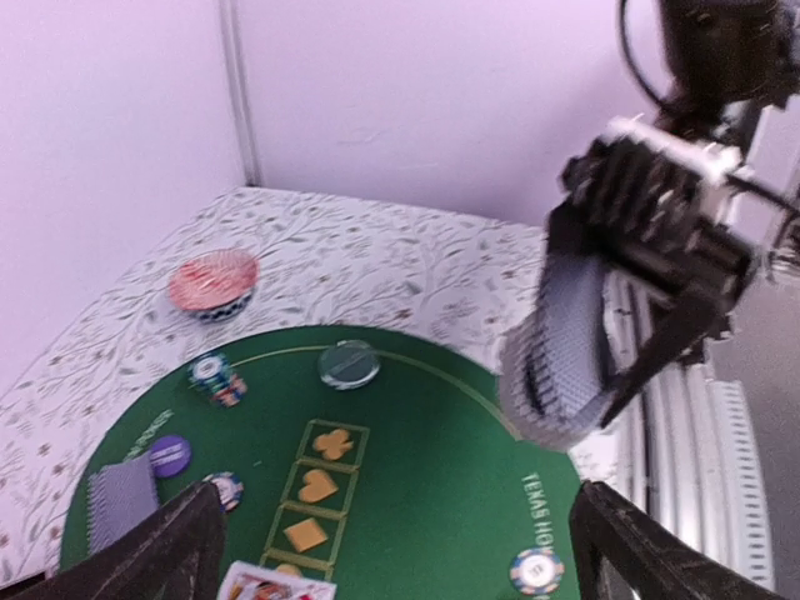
**I want to know the distance between the gripper fingertips and the purple disc at <170, 450>.**
About 35.0 centimeters

**Does the card at <248, 581> appear on the left or right relative to the tool tip?**
Left

**How deep is the card at <248, 581> relative to the fingertips, in the gripper's pointing direction?**
About 8.1 centimeters

